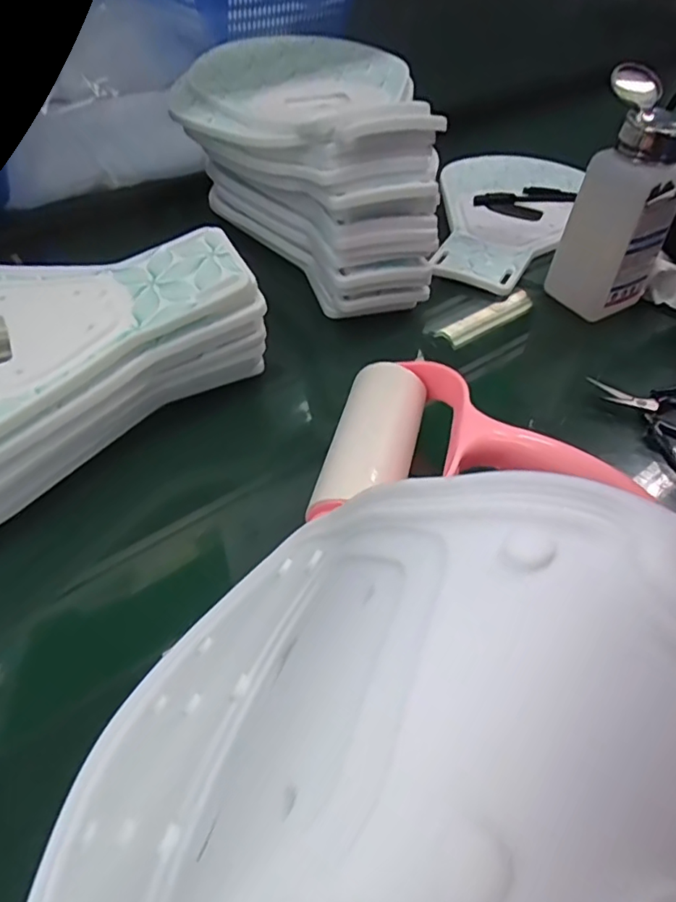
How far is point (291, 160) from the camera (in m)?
0.380
